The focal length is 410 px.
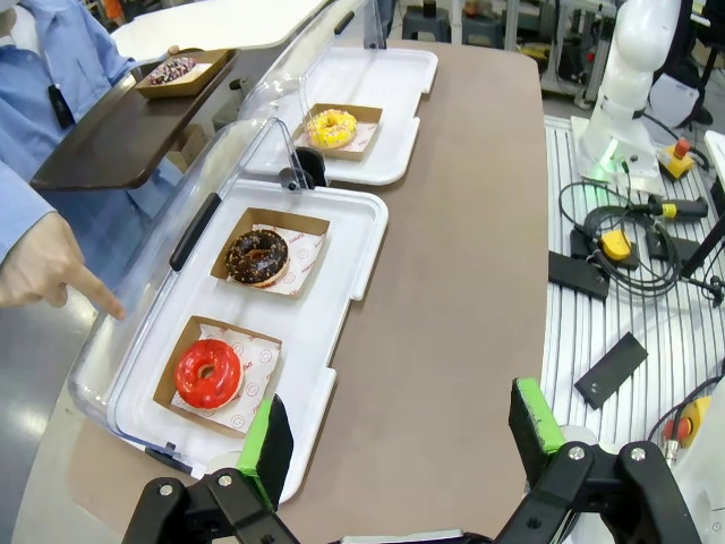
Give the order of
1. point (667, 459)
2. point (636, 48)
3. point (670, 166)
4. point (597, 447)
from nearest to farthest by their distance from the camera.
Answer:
point (597, 447), point (667, 459), point (636, 48), point (670, 166)

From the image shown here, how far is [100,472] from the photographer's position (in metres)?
0.440

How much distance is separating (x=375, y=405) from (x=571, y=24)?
118.61 inches

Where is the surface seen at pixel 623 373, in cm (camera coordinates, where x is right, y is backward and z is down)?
(43.4, -57.1, 15.8)

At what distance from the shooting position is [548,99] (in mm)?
2196

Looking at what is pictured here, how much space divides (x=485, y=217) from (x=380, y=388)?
0.306 metres

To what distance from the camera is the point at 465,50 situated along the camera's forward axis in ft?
2.923

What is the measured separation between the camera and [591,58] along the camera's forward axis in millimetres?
2103

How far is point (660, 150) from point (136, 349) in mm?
1147

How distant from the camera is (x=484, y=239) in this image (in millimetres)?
582

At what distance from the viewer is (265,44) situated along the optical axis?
109.2 cm

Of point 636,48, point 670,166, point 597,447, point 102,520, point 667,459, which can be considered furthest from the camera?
point 670,166

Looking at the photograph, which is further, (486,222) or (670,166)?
(670,166)

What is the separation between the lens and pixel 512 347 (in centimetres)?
49.2

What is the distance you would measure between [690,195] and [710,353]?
1.364ft

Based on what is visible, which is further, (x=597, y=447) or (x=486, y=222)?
(x=486, y=222)

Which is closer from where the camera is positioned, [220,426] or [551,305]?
[220,426]

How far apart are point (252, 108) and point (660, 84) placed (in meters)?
2.116

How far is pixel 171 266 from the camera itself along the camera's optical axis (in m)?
0.364

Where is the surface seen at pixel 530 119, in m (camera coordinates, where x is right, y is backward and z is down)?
(0.334, -0.722, -0.312)

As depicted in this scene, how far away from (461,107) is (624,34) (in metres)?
0.376

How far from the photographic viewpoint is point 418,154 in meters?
0.689

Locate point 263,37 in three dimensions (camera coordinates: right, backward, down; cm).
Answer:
(-30.8, -111.6, -75.4)
